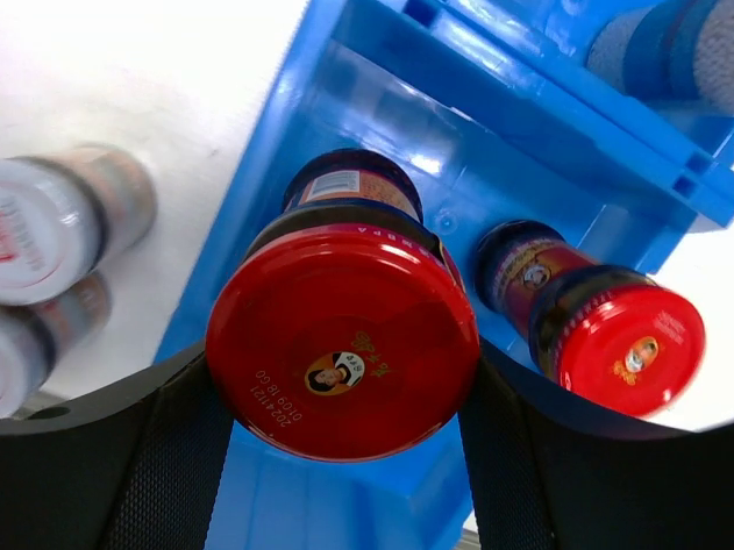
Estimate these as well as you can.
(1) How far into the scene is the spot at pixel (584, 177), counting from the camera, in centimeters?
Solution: around 26.5 centimeters
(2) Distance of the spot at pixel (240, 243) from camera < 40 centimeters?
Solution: yes
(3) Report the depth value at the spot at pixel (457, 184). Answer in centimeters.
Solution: around 29.5 centimeters
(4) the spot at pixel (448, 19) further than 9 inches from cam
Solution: no
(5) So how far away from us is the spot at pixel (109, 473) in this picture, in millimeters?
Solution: around 71 millimeters
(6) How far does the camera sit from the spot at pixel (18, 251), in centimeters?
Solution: around 18.9 centimeters
